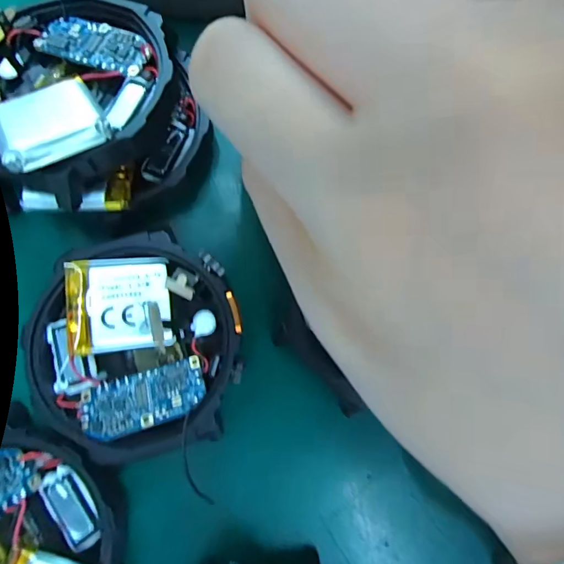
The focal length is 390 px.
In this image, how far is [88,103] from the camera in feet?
0.274

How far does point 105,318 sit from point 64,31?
0.236ft

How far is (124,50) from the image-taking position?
95 mm

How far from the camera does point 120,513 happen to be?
90mm

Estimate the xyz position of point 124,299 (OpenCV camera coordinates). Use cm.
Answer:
(-3.7, 0.4, 9.2)

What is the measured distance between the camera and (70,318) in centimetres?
8.9

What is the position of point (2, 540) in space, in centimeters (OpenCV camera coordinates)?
(-6.5, 6.0, 9.1)

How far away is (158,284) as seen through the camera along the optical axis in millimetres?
95

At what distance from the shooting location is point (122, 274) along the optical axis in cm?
9.4

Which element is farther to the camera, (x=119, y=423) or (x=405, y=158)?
(x=405, y=158)

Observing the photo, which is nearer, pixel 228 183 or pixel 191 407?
pixel 191 407

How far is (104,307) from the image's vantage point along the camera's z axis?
91mm

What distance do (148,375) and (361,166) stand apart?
81 millimetres

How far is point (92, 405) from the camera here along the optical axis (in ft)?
0.292

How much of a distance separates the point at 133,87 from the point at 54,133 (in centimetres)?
2.3

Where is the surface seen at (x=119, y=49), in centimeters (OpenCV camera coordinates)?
(-3.9, -5.7, 9.6)

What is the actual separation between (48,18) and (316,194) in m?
0.080

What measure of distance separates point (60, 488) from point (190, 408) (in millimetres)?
34

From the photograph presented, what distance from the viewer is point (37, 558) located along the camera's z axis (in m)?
0.079

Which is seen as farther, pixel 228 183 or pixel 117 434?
pixel 228 183
